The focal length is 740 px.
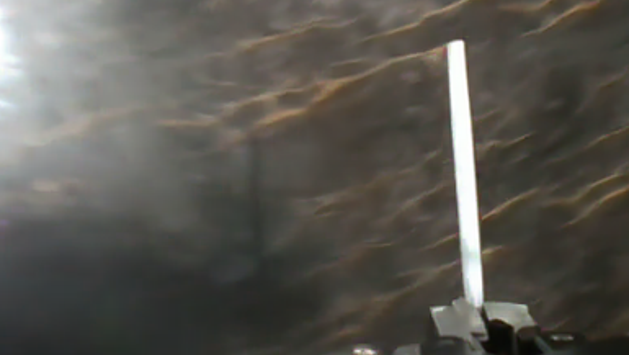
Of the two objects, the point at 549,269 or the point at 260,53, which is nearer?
the point at 260,53

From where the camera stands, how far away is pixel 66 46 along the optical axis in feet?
1.280

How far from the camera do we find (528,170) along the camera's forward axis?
0.538 meters

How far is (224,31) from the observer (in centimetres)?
42.7

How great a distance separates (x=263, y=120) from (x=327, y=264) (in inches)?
3.96

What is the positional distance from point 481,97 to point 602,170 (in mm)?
134

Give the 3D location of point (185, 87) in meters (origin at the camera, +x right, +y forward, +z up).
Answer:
(-0.073, 0.419, 0.051)

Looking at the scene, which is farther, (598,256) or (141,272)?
(598,256)

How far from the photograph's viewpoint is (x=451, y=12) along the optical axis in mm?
496

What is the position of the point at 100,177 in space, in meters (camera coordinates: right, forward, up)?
(-0.114, 0.403, 0.000)

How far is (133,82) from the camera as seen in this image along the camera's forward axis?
406 millimetres

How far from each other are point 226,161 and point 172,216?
0.044 meters

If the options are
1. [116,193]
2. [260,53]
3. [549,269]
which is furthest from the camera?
[549,269]

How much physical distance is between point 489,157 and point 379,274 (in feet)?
0.384

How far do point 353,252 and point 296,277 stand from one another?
1.66 inches

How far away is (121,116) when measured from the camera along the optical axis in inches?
15.95

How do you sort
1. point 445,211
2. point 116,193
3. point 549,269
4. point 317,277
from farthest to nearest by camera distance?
1. point 549,269
2. point 445,211
3. point 317,277
4. point 116,193

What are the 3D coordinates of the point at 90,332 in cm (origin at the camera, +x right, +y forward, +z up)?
(-12.0, 40.7, -8.3)

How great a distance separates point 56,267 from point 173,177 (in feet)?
0.252

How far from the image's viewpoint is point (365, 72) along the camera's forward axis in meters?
0.470

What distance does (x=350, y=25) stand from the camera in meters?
0.463

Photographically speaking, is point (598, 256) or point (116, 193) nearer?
point (116, 193)

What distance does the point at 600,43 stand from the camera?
560 mm
